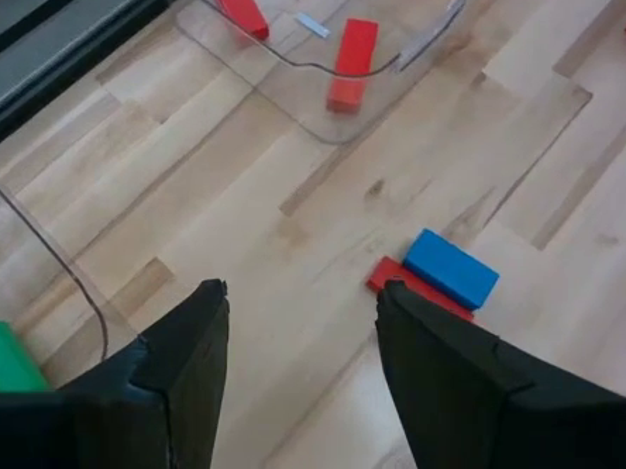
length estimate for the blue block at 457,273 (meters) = 0.061
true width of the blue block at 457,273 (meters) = 0.033
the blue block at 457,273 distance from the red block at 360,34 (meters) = 0.228
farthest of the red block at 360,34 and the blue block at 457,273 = red block
